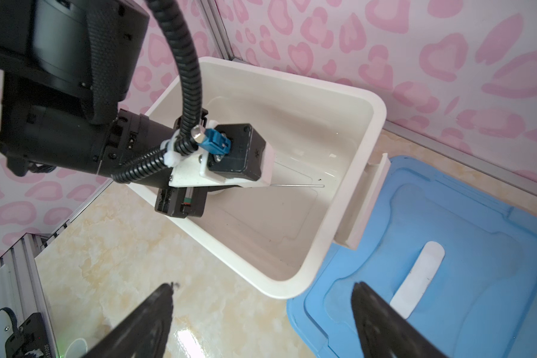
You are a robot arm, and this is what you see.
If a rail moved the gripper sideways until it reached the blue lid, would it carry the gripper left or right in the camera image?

right

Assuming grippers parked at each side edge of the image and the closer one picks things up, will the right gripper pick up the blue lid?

yes

